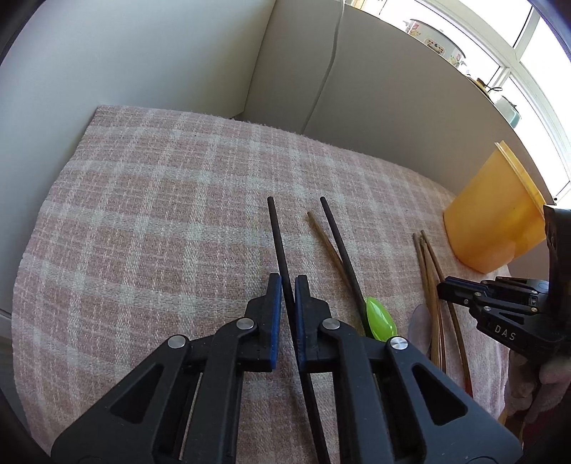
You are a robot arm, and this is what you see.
Is it pixel [384, 235] or pixel [383, 51] that's farther from the camera?
pixel [383, 51]

Is it pixel [404, 329] or pixel [166, 293] that's farther from the camera?
pixel [404, 329]

Is it pixel [311, 48] or pixel [140, 160] that's farther from the camera?
pixel [311, 48]

how far is pixel [166, 293] from pixel [384, 235] in real life
roughly 18.2 cm

Give the depth of pixel [291, 274] relative to the camera.
roughly 14.1 cm

